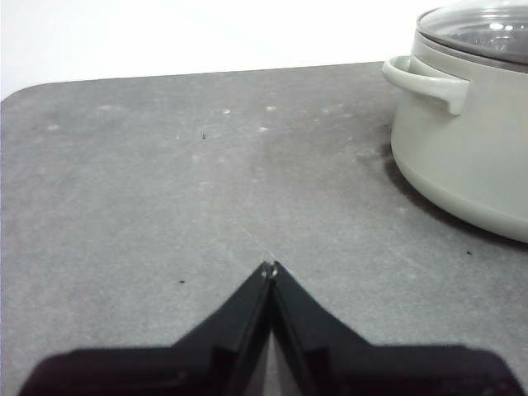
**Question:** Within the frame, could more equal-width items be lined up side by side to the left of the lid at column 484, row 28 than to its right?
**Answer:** yes

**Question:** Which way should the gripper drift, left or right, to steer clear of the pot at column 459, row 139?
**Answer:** left

